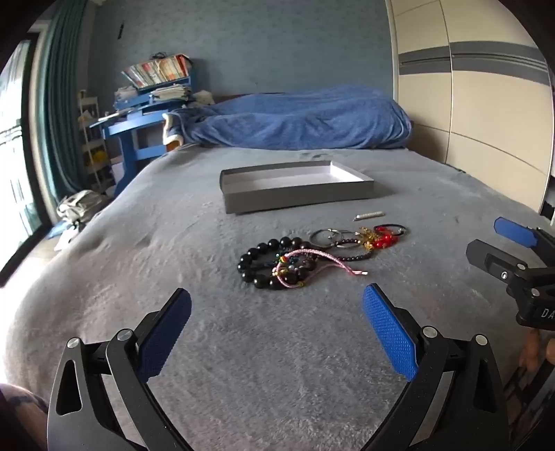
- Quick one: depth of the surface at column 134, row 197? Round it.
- Close to 43 centimetres.
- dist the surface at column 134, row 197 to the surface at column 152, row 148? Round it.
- roughly 154 centimetres
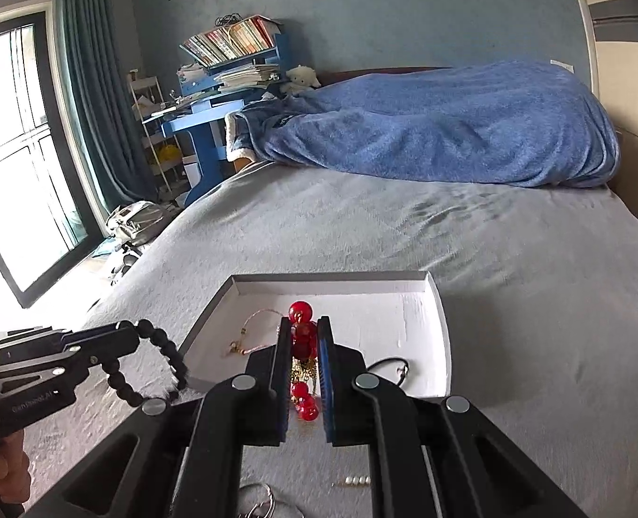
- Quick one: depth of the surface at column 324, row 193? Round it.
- Close to 76 centimetres.
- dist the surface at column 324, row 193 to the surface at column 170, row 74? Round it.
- roughly 186 centimetres
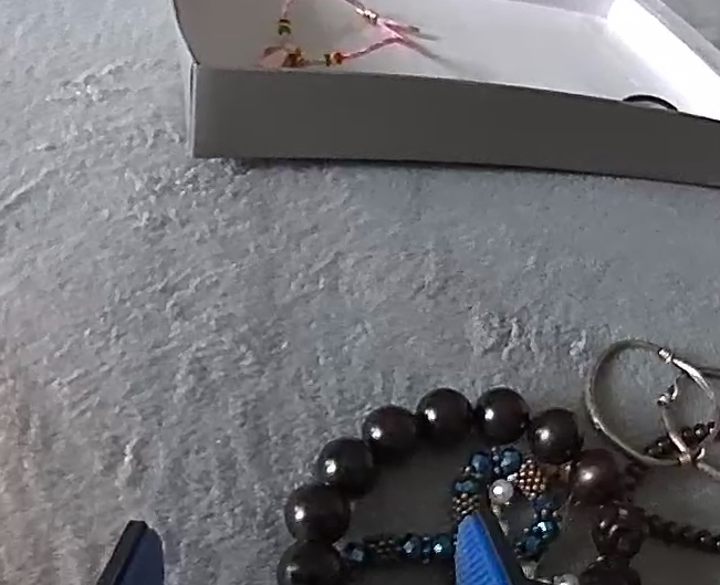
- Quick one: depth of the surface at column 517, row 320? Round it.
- Close to 21 centimetres.
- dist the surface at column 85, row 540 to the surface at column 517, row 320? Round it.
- roughly 14 centimetres
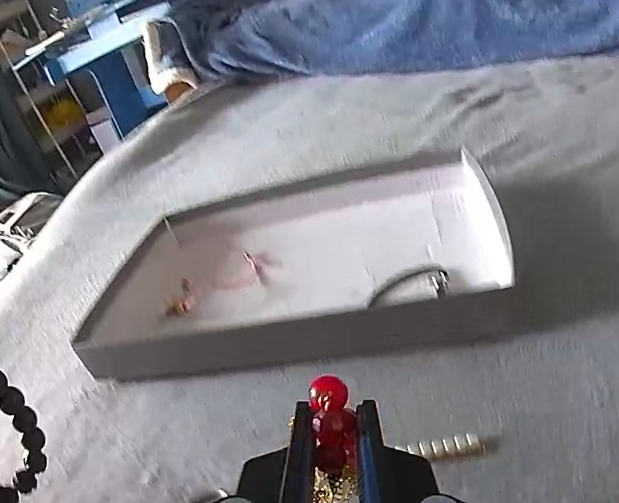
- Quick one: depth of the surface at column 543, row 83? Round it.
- Close to 59 centimetres.
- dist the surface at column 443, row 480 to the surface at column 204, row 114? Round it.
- roughly 83 centimetres
